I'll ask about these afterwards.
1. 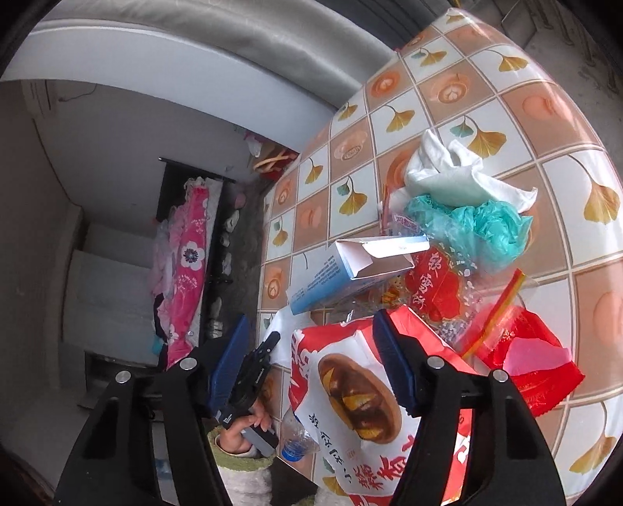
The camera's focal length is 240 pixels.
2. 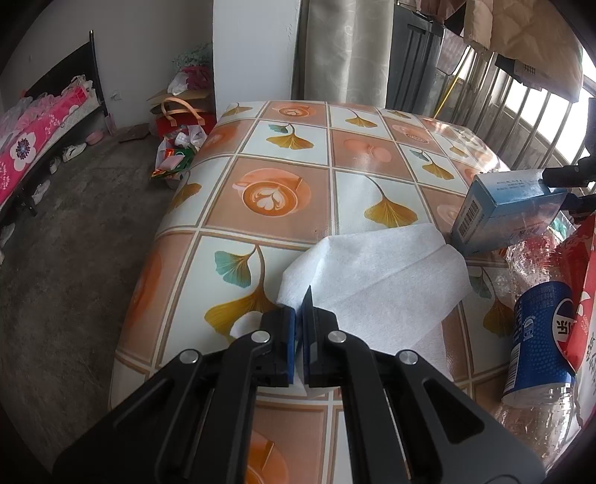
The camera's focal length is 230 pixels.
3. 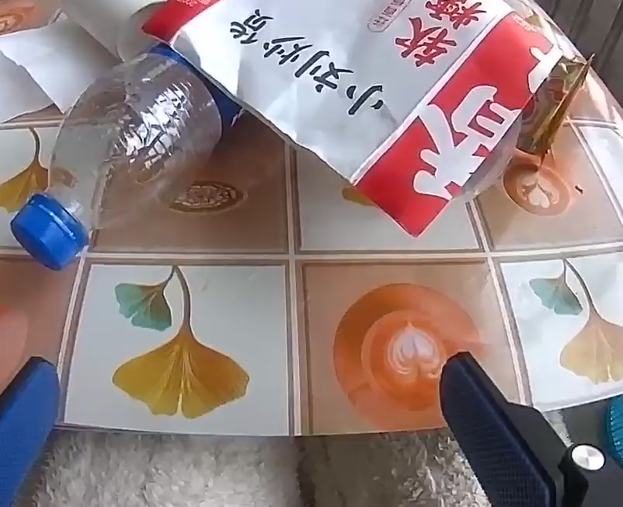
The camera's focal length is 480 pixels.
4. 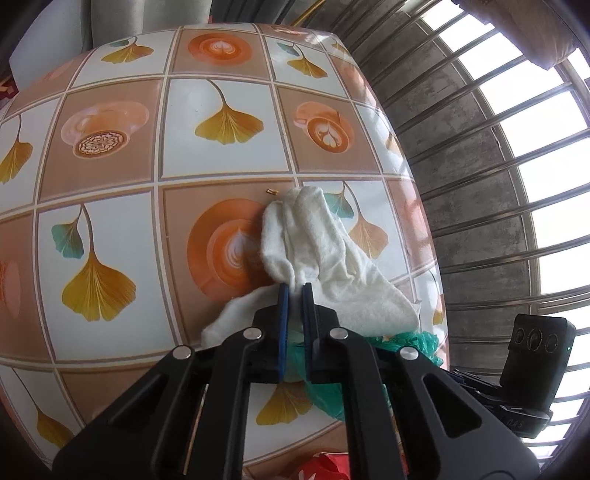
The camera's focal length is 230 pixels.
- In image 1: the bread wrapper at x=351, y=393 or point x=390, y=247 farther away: point x=390, y=247
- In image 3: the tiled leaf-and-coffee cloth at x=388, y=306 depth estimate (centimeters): 21.1
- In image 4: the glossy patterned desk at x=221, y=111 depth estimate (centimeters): 14.5
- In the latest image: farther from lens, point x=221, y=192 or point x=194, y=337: point x=221, y=192
